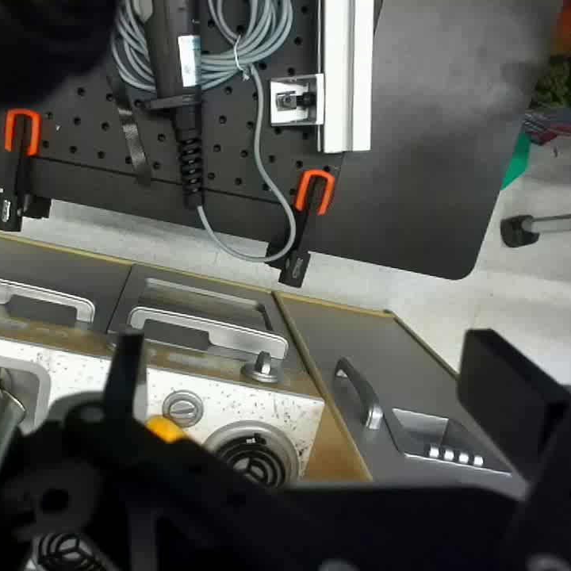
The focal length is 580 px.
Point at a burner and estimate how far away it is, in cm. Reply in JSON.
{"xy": [248, 454], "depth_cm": 77.0}
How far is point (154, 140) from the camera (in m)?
0.498
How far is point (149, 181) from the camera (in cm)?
50.6
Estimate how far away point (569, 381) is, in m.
1.337
